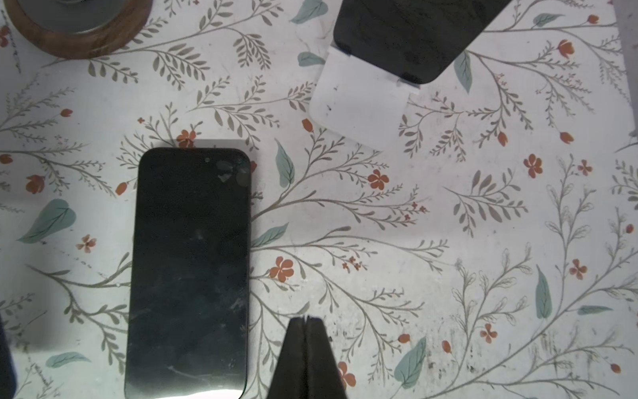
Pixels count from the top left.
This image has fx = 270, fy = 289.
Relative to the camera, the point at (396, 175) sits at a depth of 20.0 centimetres.
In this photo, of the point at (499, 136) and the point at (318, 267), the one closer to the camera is the point at (318, 267).
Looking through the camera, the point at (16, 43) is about 16.5 centimetres away.
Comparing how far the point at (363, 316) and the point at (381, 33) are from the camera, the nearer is the point at (381, 33).
